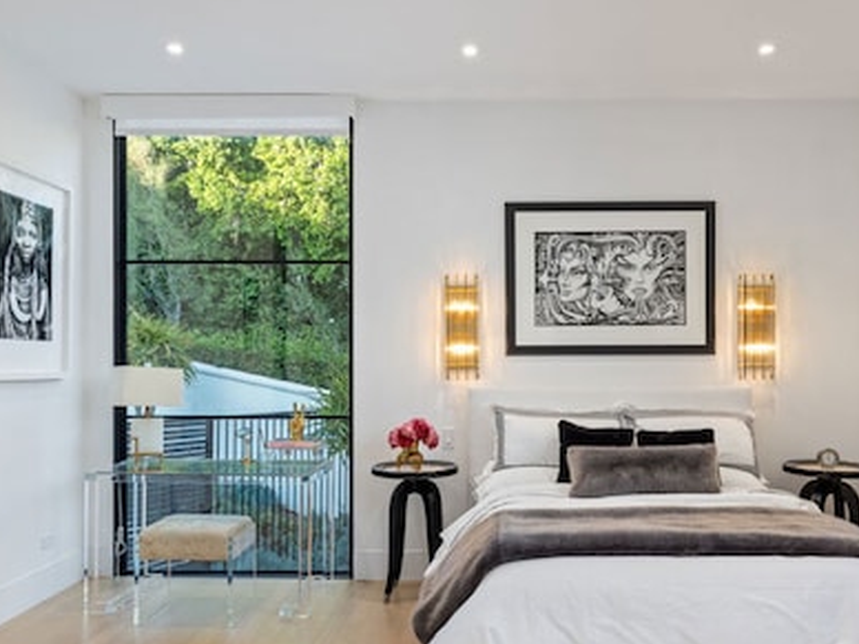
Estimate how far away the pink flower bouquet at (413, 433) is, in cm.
513.3
